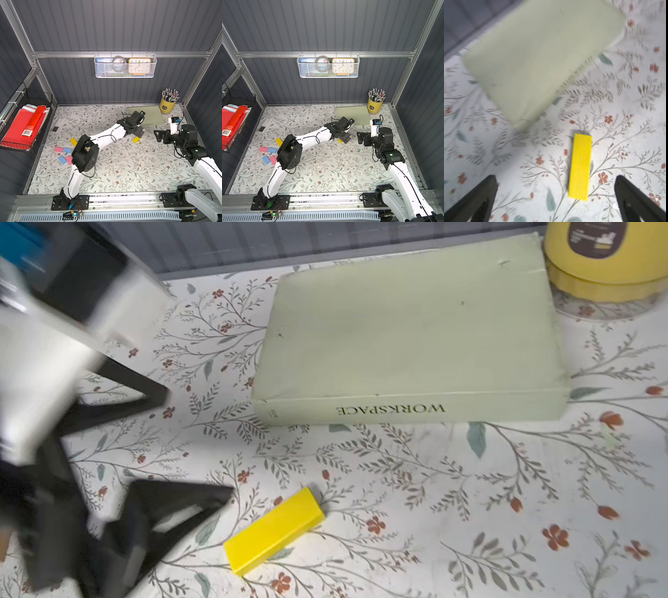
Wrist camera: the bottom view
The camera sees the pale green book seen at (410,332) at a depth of thirty-five centimetres.
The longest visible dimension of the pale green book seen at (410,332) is twenty-seven centimetres.
